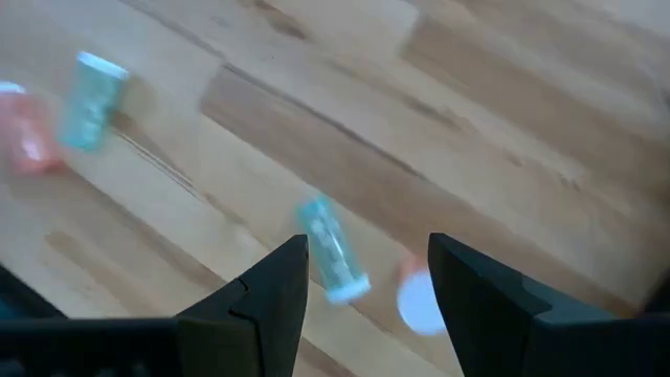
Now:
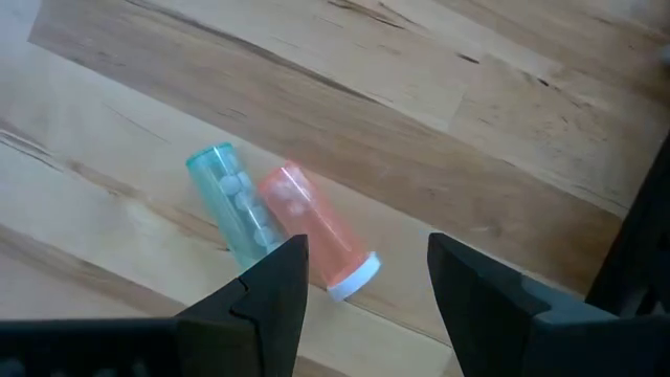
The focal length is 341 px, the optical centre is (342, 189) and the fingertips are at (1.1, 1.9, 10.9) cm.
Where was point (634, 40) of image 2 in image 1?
[663, 159]
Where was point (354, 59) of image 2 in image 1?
[422, 149]
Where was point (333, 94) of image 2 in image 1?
[401, 173]
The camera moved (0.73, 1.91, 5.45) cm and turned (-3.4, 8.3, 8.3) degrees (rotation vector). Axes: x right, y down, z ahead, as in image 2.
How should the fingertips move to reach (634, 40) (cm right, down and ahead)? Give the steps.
Match in image 1: (663, 159)
Lens distortion: small
Without the rotation = (663, 159) rotated by (3.4, -8.3, -8.3) degrees = (575, 105)
Parallax in y = 105 - 40 = 65 px
Pixels from centre = 105 - 189 = -84 px
Depth = (focal length * move down - pixels from centre * move ahead) / parallax = (341 * 1.91 - (-84) * 5.45) / 65 = (651.31 - (-457.8)) / 65 = 1109.11 / 65 = 17.1 cm
Right of the camera ≈ 14.9 cm
Down from the camera ≈ -7.6 cm
Offset = (right, down, depth) - fingertips = (14.9, -7.6, 17.1) - (1.1, 1.9, 10.9) = (13.8, -9.5, 6.2) cm
Would closing now pinch that exact spot? no
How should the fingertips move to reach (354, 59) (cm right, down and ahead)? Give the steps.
Match in image 1: (422, 149)
Lens distortion: small
Without the rotation = (422, 149) rotated by (3.4, -8.3, -8.3) degrees = (364, 122)
Parallax in y = 122 - 59 = 63 px
Pixels from centre = 122 - 189 = -67 px
Depth = (focal length * move down - pixels from centre * move ahead) / parallax = (341 * 1.91 - (-67) * 5.45) / 63 = (651.31 - (-365.15)) / 63 = 1016.46 / 63 = 16.1 cm
Right of the camera = (x - centre x) * depth / focal length = (354 - 342) * 16.1 / 341 = 0.6 cm
Down from the camera = (y - centre y) * depth / focal length = (59 - 189) * 16.1 / 341 = -6.1 cm
Offset = (right, down, depth) - fingertips = (0.6, -6.1, 16.1) - (1.1, 1.9, 10.9) = (-0.5, -8.0, 5.2) cm
Would closing now pinch that exact spot? no
